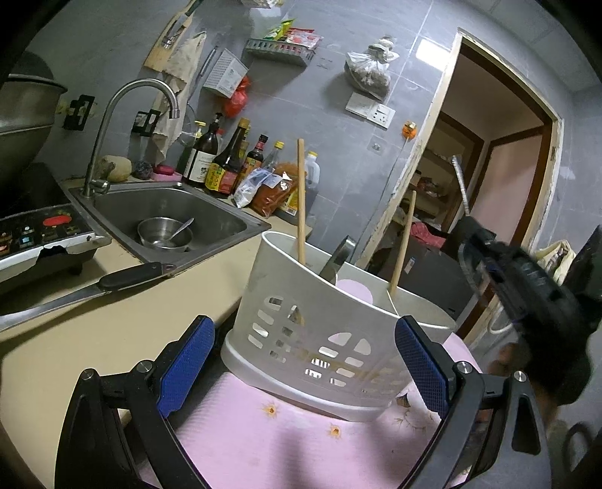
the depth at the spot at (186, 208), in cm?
roughly 64 centimetres
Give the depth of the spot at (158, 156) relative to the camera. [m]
roughly 0.56 metres
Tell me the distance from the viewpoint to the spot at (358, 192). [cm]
roughly 80 centimetres
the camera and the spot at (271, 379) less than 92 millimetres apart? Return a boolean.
false
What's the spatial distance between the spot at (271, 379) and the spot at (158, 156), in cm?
roughly 69 centimetres
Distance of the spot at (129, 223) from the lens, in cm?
roughly 49 centimetres
